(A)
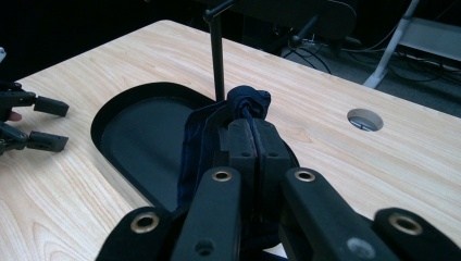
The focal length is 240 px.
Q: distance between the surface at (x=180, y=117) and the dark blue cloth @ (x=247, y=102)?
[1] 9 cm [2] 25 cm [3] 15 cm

[2]

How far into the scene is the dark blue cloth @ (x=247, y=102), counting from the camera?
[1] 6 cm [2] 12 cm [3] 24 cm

[2]

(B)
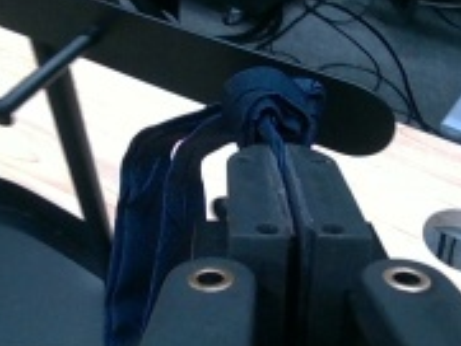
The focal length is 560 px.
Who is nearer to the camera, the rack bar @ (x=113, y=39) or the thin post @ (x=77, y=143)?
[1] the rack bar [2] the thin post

[1]

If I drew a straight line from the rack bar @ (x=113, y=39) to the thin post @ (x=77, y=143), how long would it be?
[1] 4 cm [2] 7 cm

[2]

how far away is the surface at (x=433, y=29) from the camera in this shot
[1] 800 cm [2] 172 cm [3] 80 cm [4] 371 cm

[2]

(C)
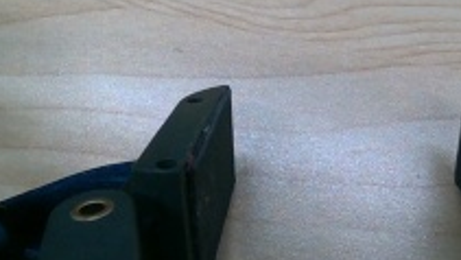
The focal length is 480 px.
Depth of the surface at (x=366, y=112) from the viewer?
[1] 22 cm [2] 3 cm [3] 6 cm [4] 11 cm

[4]

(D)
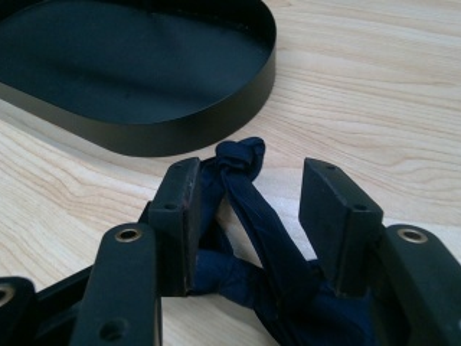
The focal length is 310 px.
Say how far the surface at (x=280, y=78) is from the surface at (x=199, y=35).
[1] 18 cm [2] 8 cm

[2]

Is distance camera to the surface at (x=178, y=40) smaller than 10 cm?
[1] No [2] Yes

[1]

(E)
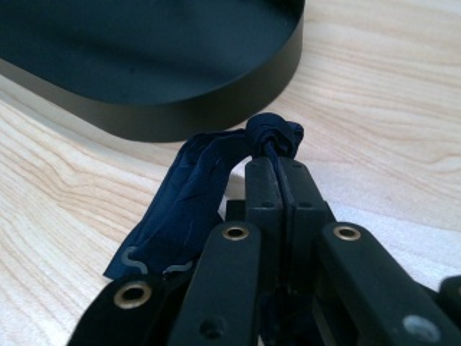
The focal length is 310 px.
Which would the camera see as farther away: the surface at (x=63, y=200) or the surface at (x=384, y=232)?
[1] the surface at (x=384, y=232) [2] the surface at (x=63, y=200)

[2]

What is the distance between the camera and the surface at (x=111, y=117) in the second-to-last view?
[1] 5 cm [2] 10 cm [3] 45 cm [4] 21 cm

[4]

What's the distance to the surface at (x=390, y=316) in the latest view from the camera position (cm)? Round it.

5 cm

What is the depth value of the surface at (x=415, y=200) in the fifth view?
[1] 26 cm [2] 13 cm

[2]

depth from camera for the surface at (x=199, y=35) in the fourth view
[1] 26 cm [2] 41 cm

[1]

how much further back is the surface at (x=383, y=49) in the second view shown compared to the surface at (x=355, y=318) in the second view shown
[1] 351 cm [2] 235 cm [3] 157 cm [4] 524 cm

[3]

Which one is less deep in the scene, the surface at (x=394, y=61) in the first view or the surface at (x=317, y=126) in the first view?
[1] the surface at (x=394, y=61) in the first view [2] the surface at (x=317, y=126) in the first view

[2]

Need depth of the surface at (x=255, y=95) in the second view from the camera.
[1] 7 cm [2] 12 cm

[2]

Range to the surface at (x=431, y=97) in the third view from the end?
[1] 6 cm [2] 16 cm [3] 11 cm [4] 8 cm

[3]

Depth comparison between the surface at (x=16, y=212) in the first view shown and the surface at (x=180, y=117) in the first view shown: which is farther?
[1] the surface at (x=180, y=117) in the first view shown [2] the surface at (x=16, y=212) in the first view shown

[1]

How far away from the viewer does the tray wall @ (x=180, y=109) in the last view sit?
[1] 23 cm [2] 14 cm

[2]

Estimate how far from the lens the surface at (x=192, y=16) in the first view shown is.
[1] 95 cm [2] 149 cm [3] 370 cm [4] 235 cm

[2]

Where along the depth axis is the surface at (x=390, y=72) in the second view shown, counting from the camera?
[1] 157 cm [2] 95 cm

[1]

